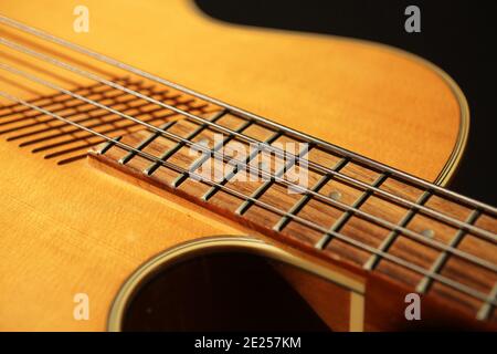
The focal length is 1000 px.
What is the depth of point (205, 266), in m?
0.504
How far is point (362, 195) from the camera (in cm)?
50.3
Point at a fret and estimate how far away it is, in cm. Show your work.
Position in the image: (236, 167)
Edge pixels: (202, 199), (279, 131)
Apparent span = sqrt((279 - 202)^2 + (199 - 131)^2) = 103 px
True span ≈ 5.3 cm
Depth = focal length * true span / apparent span = 1000 * 5.3 / 103 = 51.5 cm
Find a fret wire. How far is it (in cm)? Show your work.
Position in the image: (180, 145)
Edge pixels: (144, 173), (223, 111)
Apparent span = sqrt((223 - 144)^2 + (173 - 111)^2) = 100 px
True span ≈ 5.3 cm
Depth = focal length * true span / apparent span = 1000 * 5.3 / 100 = 53.0 cm
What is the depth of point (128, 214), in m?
0.518
